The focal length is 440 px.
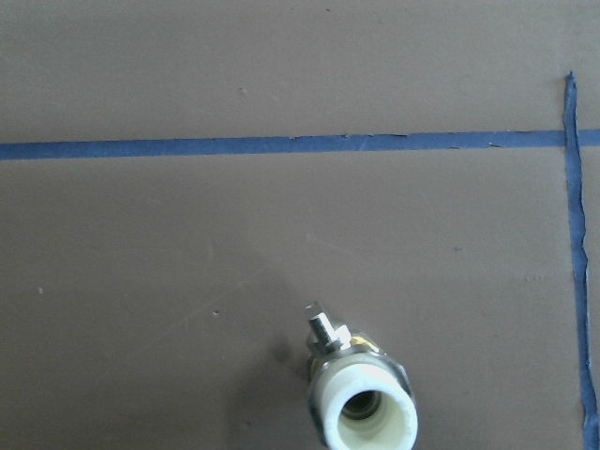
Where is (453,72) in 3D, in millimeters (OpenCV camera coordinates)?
(91, -92, 259)

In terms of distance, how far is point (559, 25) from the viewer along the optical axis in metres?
0.261

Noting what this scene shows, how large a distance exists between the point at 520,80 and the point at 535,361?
0.165 m

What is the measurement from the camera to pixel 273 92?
258 millimetres

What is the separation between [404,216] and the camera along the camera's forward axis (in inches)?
9.98

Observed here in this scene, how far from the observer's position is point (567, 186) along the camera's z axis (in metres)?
0.255

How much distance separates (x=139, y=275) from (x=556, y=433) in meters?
0.254

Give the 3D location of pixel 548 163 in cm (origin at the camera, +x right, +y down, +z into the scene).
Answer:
(14.6, -3.8, 25.6)

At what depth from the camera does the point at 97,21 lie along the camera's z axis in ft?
0.854

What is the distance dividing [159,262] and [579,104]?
10.39 inches

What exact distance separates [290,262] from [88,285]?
0.381 feet

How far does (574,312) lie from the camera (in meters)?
0.250

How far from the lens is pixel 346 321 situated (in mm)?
249

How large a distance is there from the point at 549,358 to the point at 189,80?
0.264 meters

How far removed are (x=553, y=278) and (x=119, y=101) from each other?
0.273m

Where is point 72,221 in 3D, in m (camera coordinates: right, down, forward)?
(-0.132, -0.003, 0.252)

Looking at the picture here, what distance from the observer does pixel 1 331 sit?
9.75 inches

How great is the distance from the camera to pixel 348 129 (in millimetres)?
257
